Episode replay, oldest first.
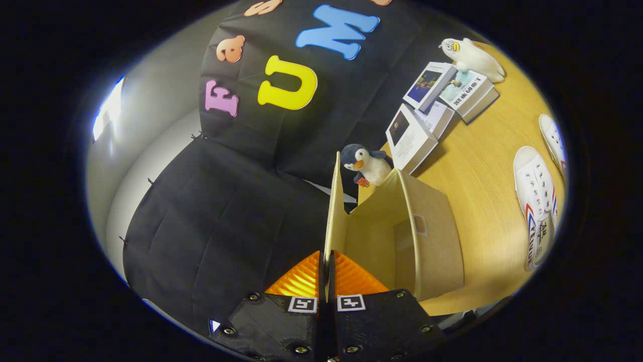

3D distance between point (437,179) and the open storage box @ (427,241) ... 265 millimetres.
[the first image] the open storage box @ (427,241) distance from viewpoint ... 190 millimetres.
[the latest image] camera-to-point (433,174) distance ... 390 millimetres.
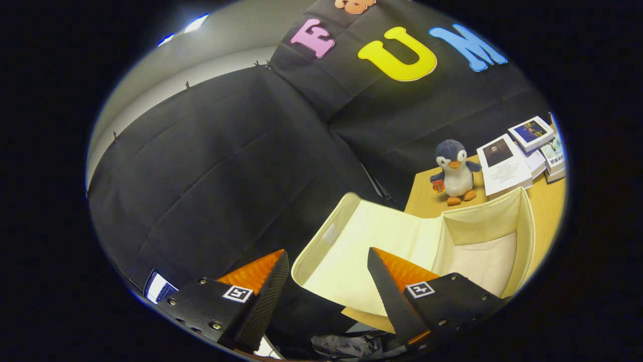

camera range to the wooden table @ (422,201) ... 613 millimetres.
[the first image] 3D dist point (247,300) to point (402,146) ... 536 millimetres.
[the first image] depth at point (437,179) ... 373 millimetres.
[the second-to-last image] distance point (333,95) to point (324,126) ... 206 millimetres.
